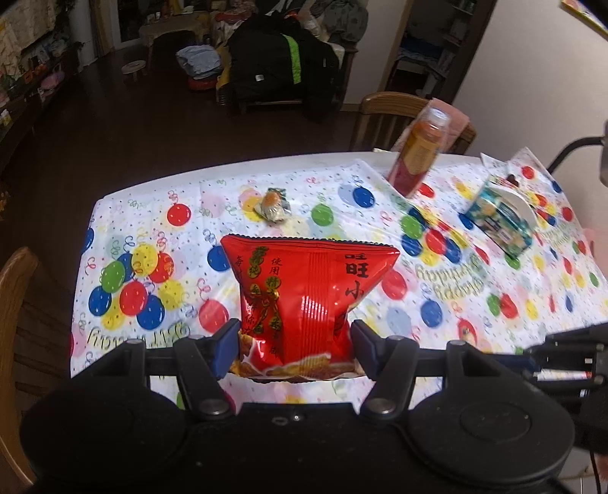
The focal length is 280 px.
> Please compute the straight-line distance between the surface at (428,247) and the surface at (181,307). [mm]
I get 407 mm.
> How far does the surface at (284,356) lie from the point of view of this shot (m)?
It's about 0.130 m away.
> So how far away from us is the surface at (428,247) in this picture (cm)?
46.2 cm.
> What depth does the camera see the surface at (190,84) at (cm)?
191.6 cm or so.
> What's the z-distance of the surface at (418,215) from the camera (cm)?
Looks like 48.4 cm.
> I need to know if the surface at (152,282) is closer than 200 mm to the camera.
No
